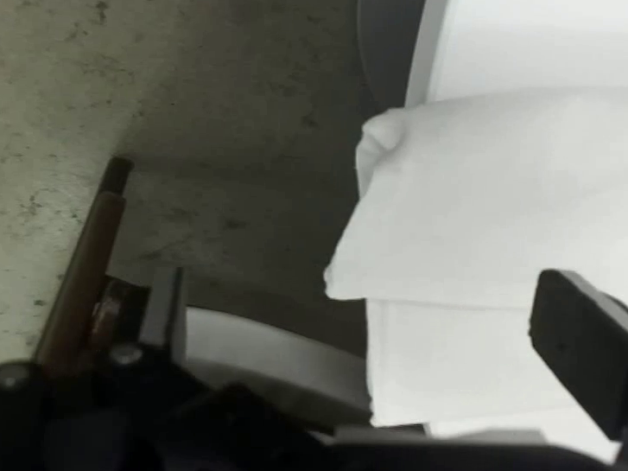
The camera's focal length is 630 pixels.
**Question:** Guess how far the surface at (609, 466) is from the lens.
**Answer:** 8.8 centimetres.

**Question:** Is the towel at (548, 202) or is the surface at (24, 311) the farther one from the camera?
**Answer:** The surface at (24, 311).

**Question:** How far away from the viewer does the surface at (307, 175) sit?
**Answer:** 107.1 centimetres.

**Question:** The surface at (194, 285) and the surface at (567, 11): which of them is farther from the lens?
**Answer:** The surface at (194, 285).

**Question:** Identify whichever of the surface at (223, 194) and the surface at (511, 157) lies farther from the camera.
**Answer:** The surface at (223, 194).

